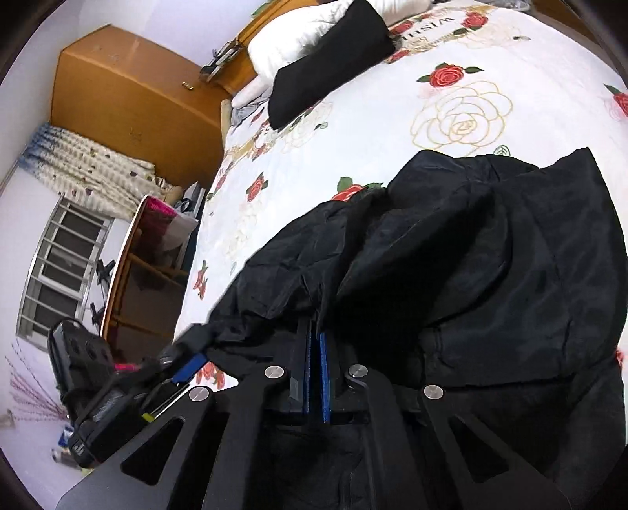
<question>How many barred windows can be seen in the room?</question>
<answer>There is one barred window.</answer>
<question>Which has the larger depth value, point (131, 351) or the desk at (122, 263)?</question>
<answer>Point (131, 351).</answer>
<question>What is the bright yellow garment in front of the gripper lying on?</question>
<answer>The garment is black, not yellow; it's on a bed.</answer>
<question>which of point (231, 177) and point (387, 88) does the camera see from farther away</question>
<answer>Point (231, 177).</answer>
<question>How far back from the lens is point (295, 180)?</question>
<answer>52.4 cm.</answer>
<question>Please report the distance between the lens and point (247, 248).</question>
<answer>56.5 cm.</answer>
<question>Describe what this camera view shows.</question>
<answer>A black gripper is reaching toward a dark, crumpled garment lying on a bed with a white, rose-patterned sheet. A black pillow or cloth lies further up the bed. To the left, the room appears tilted, with a brown cabinet, a patterned curtain, a barred window and some wooden furniture.</answer>
